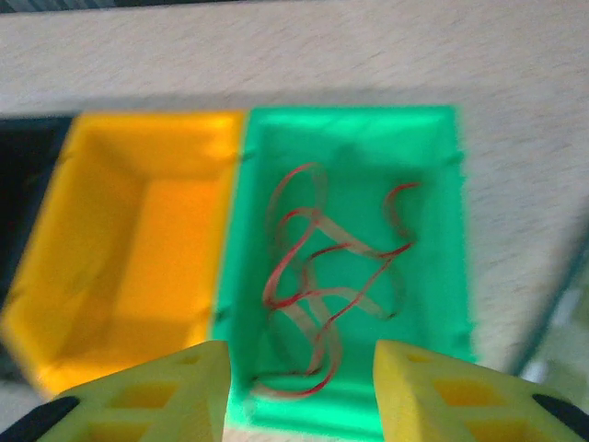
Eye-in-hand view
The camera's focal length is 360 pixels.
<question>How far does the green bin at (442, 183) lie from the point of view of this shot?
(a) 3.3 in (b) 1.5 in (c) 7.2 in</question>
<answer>c</answer>
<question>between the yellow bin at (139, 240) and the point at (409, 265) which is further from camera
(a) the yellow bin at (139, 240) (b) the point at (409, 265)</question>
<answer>a</answer>
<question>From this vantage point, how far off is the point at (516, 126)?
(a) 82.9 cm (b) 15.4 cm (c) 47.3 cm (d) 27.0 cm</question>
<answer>d</answer>
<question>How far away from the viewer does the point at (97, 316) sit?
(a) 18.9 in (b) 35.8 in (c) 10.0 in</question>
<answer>c</answer>
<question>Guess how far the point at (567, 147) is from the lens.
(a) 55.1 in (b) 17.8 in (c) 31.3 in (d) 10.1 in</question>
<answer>d</answer>
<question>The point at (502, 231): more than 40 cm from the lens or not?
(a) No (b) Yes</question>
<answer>a</answer>
